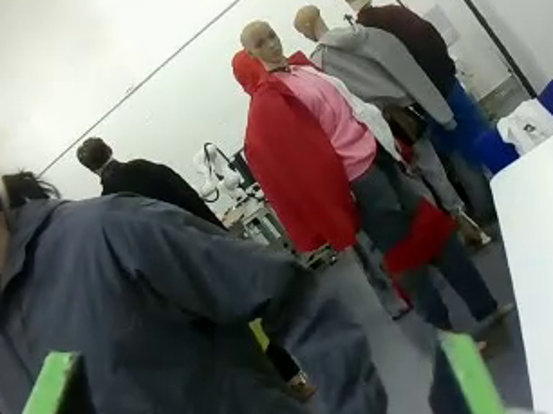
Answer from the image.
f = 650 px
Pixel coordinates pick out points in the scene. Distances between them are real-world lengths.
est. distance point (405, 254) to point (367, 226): 17 cm
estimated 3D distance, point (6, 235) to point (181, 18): 444 cm
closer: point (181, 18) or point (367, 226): Point (367, 226)
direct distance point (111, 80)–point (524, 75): 331 cm
